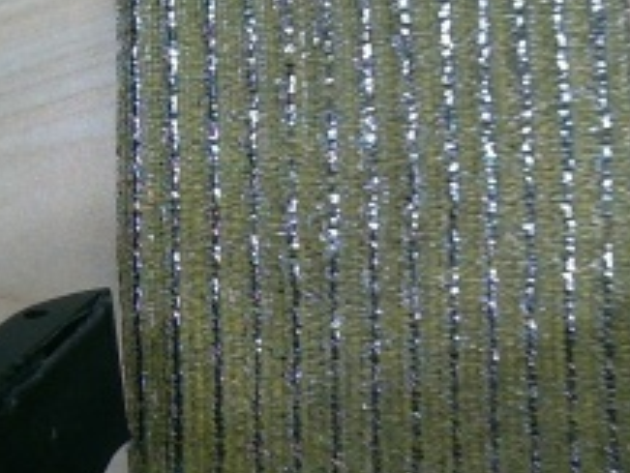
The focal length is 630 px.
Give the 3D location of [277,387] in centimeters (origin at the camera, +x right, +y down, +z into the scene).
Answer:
(-0.6, 2.3, 9.7)

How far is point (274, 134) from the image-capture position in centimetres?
11.9

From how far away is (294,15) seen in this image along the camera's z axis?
12.1 cm

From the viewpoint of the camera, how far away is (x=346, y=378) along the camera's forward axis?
0.10 metres

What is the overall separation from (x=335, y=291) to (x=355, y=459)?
26 millimetres

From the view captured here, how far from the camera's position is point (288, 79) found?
0.12 meters

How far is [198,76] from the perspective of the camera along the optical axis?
0.12 metres

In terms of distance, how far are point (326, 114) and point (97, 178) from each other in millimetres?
45

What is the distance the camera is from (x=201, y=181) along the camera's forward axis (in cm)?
11.5

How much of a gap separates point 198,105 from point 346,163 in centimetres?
2.9

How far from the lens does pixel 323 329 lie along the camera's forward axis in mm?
97

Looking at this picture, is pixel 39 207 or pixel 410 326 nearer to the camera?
pixel 410 326

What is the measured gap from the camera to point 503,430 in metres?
0.10

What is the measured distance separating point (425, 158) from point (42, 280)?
0.246 feet

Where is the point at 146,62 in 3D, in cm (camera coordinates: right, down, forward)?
(-3.1, -3.2, 12.2)

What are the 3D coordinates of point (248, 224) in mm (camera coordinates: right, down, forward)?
(-10, -2, 101)

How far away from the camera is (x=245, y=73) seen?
0.395 ft

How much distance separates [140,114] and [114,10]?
2.2cm

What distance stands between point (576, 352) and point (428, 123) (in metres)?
0.05

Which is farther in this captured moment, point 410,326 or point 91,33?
point 91,33
